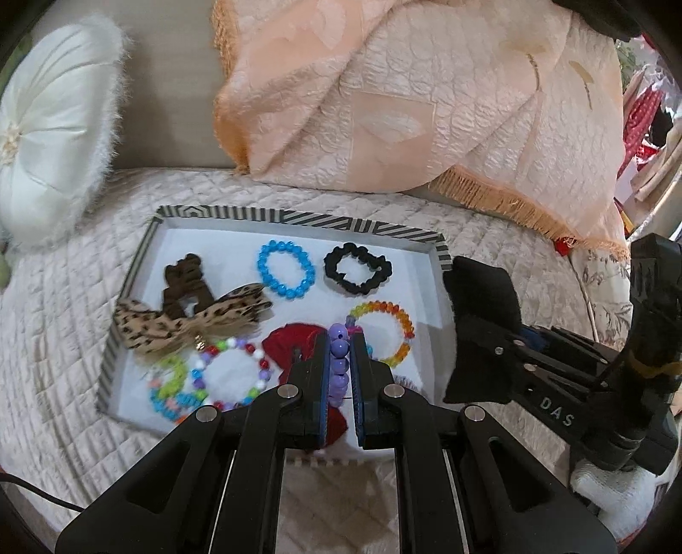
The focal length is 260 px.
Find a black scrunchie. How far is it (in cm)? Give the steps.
Pixel: (382, 268)
Endpoints: (333, 249), (379, 285)
Apparent size = sqrt((379 - 333)**2 + (285 - 249)**2) = 58 px
Physical size ~ 6.1 cm
Distance from the camera = focal length * physical size / apparent size = 260 * 6.1 / 58 = 27.3 cm
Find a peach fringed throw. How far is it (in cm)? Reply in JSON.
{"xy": [493, 102], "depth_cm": 22.4}
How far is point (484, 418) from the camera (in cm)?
6.2
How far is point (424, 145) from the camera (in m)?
0.282
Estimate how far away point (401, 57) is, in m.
0.218
